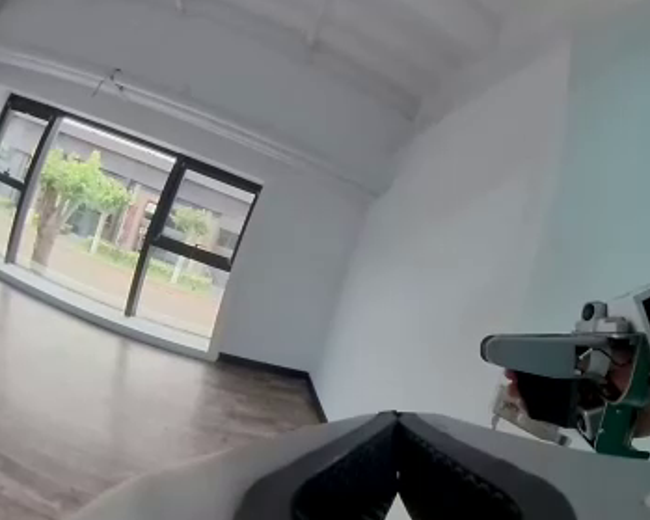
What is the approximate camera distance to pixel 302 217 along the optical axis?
2838 millimetres

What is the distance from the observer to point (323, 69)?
273.4 cm

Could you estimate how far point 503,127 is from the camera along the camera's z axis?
1.273 meters

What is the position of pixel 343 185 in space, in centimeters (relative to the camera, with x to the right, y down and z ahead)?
(17.5, -76.7, 286.9)

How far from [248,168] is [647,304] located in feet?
9.942

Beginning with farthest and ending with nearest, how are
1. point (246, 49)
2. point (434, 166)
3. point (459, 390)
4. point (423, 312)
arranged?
1. point (246, 49)
2. point (434, 166)
3. point (423, 312)
4. point (459, 390)

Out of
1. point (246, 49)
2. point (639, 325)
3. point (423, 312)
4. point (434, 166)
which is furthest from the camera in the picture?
point (246, 49)

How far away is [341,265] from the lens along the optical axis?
2836 millimetres

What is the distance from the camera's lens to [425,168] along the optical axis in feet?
6.650

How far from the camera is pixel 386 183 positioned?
8.876 feet

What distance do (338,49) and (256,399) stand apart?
3.399m

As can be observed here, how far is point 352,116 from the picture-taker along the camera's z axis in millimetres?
2763

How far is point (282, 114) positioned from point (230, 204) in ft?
3.377

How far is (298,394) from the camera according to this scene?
8.068ft

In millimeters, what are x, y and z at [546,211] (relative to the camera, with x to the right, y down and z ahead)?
(803, -197, 824)

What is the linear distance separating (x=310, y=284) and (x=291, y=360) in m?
0.786

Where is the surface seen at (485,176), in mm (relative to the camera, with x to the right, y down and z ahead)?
(817, -460, 1286)

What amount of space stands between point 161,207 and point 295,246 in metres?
1.467

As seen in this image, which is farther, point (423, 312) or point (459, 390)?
point (423, 312)

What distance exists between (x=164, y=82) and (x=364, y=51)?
6.545 ft

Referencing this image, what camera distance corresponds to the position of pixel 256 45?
2.639 meters

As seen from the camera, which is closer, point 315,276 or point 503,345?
point 503,345
